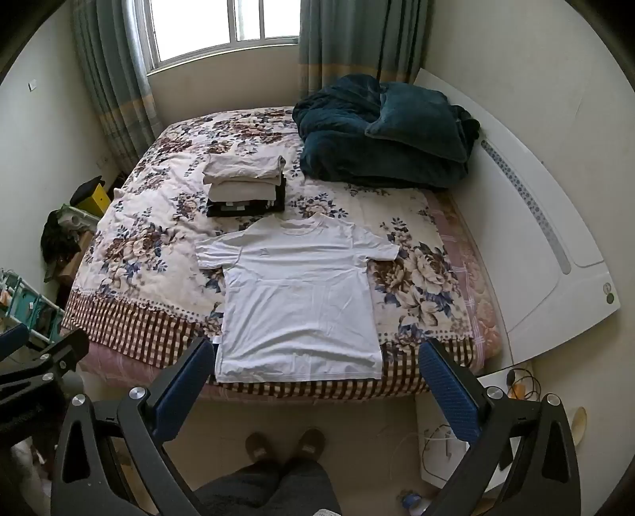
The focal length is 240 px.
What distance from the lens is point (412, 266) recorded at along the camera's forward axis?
81.5cm

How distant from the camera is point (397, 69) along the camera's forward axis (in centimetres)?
127.6

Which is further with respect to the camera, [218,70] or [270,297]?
[218,70]

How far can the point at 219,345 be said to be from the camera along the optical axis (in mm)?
618

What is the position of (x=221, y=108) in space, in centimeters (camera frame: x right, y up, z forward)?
(-79.4, 132.9, 160.3)

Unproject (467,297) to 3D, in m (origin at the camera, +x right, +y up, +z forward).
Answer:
(0.551, -0.108, 0.765)

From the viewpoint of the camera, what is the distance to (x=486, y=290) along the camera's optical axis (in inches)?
31.66

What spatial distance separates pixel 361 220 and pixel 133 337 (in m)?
0.92

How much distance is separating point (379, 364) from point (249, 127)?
1.46 meters

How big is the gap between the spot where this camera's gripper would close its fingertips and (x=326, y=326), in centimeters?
55.8

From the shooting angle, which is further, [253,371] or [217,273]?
[217,273]

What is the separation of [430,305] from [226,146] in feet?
4.21

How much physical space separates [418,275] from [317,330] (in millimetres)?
403

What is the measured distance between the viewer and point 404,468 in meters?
0.78

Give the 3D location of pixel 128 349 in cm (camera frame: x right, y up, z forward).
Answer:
(-60.8, -26.1, 58.2)

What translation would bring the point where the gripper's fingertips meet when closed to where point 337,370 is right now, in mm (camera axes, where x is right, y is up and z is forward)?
(55, -236, 482)

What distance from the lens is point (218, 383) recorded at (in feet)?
1.92

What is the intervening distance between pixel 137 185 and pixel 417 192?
1481 millimetres

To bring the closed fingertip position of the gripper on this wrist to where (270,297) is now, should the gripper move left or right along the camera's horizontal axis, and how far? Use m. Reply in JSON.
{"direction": "left", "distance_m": 0.136}

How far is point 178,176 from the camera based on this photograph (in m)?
1.05

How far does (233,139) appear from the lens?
1.23m

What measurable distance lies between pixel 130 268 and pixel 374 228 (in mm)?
966

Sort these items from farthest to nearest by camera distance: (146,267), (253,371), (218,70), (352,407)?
(218,70)
(352,407)
(146,267)
(253,371)

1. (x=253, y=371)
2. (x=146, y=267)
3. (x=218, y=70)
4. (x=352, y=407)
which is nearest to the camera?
(x=253, y=371)

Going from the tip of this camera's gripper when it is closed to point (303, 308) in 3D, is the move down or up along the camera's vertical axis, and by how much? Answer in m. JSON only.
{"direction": "down", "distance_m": 0.079}

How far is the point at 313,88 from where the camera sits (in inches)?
56.95

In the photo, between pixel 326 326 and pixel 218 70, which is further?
pixel 218 70
